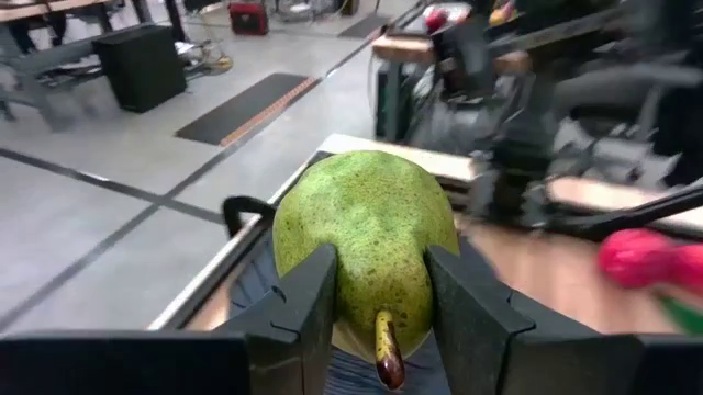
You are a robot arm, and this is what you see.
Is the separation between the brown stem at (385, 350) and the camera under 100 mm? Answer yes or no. yes
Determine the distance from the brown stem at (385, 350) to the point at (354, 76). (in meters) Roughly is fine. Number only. 3.84
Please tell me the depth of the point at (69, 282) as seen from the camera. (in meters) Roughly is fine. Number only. 1.61
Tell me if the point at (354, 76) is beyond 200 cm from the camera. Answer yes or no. yes
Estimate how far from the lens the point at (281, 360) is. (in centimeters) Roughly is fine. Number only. 5
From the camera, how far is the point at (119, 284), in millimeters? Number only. 1600
